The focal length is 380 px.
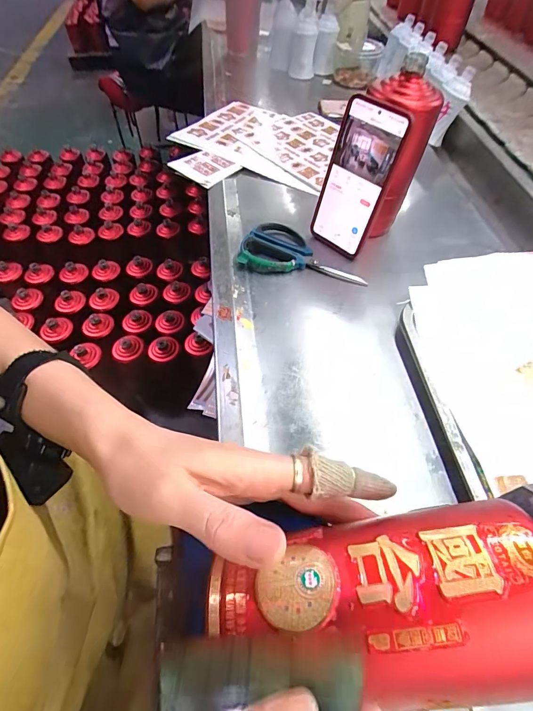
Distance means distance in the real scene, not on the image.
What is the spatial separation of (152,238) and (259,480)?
1.153 m

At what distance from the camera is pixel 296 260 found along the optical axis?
1.587 ft

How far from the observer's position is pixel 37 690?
6.92 inches

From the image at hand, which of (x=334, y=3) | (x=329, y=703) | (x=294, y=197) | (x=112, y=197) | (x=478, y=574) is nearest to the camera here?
(x=329, y=703)

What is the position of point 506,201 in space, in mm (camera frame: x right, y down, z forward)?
(420, -269, 660)

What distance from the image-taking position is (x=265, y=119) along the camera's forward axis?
2.423 feet

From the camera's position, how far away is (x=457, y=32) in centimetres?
104.2

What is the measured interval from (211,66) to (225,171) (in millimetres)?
564

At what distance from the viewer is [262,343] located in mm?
417

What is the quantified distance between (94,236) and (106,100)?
5.168 feet

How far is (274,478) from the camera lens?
0.206 m

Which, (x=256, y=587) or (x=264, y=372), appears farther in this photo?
(x=264, y=372)

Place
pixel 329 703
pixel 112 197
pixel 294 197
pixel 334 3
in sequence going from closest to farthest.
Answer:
pixel 329 703 → pixel 294 197 → pixel 334 3 → pixel 112 197

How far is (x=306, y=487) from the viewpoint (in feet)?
0.702

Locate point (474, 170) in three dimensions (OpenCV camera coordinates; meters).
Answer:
(0.422, -0.376, 0.763)

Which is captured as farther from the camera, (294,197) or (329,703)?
(294,197)

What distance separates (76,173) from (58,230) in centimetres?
32.7

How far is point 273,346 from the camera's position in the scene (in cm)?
41.4

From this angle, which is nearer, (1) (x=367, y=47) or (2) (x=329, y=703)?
(2) (x=329, y=703)

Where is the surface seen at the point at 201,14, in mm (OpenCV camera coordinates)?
(-174, -915, 1009)

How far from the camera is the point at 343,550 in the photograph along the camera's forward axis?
18.9 cm

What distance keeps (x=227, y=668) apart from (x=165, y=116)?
187.3 centimetres

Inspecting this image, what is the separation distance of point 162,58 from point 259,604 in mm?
1563
